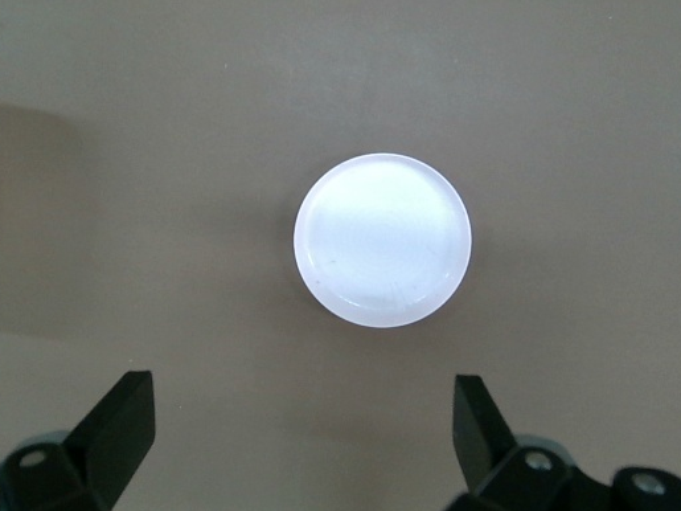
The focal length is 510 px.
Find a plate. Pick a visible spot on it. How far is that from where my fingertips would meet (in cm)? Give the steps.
Where the fingertips would meet: pixel (309, 387), depth ~ 16.4 cm
Plate: pixel (382, 237), depth ~ 54.6 cm
Ahead = object depth - fingertip depth = 54.6 - 16.4 = 38.2 cm
Right of the fingertips ~ 5.3 cm
Down from the fingertips ~ -2.0 cm
Straight-line distance = sqrt(ahead**2 + right**2 + down**2) = sqrt(38.2**2 + 5.3**2 + (-2.0)**2) = 38.6 cm
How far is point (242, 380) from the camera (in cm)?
57.9
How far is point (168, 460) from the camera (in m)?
0.594
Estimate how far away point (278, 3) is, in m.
0.530
